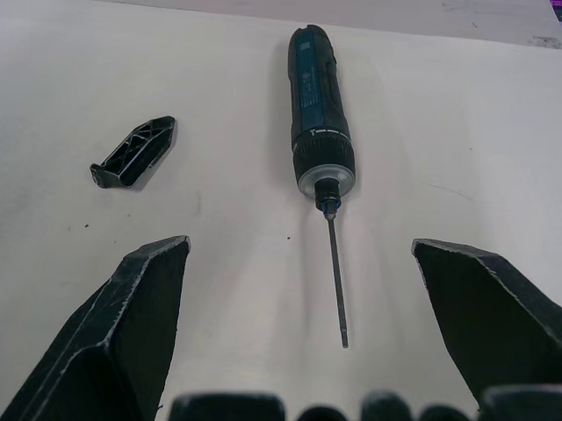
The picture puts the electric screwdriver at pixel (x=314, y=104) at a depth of 222 millimetres.
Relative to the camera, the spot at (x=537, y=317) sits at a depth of 60 millimetres.
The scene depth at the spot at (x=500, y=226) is 206 millimetres.
